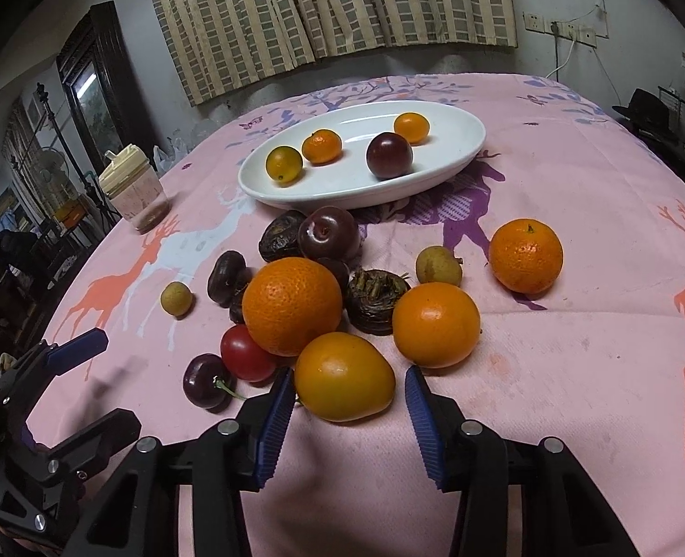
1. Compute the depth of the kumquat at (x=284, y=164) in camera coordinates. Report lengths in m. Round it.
It's about 0.26 m away.
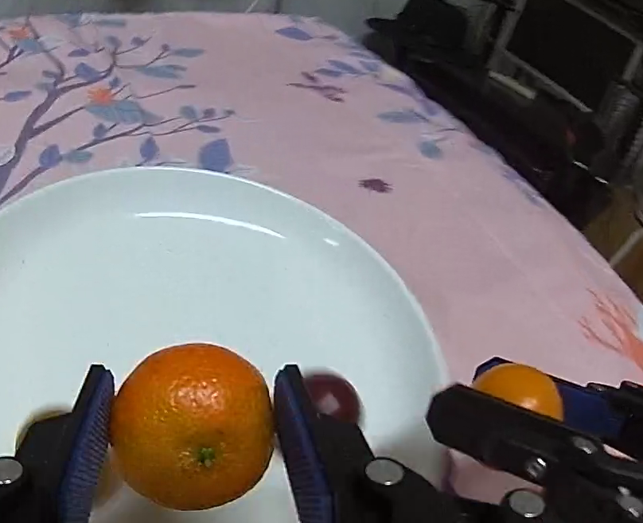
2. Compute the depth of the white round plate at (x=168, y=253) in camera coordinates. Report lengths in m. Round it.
It's about 0.28 m away.
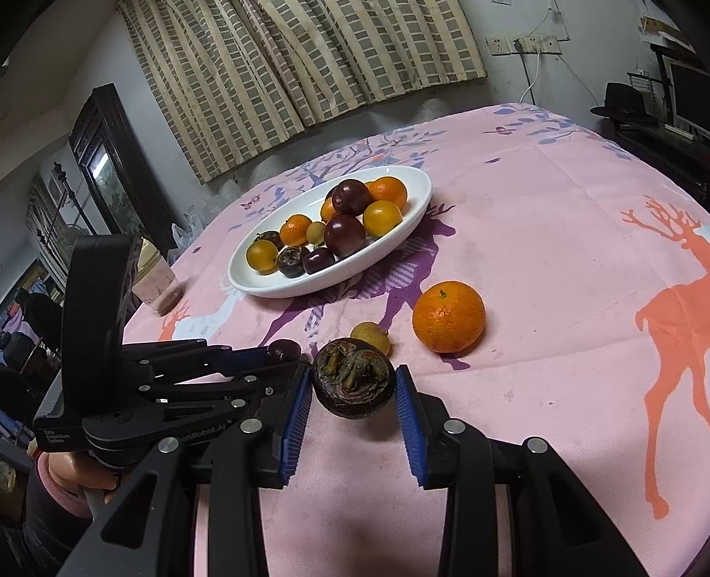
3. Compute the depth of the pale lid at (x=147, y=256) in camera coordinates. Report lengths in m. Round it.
It's about 0.36 m away.
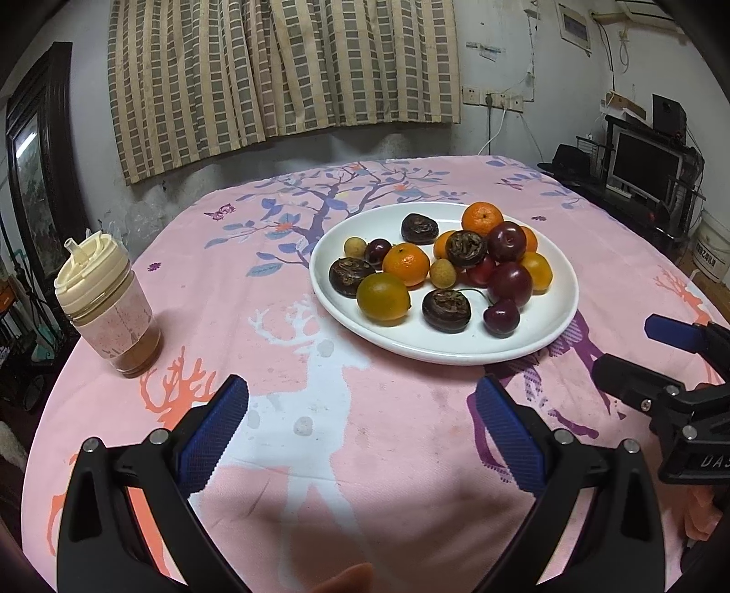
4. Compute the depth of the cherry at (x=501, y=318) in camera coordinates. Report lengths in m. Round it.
It's about 0.19 m away.
